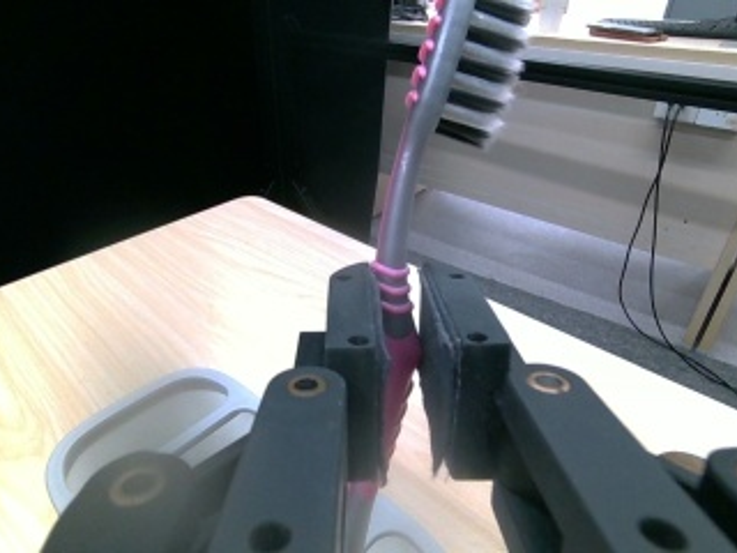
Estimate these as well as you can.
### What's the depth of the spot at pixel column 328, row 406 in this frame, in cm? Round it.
7

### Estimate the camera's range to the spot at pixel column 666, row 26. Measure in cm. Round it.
129

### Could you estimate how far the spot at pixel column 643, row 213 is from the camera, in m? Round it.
1.30

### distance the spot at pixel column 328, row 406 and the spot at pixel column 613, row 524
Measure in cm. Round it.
3

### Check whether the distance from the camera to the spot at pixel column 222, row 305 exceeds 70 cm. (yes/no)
no

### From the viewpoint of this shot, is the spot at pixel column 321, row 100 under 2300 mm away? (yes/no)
yes

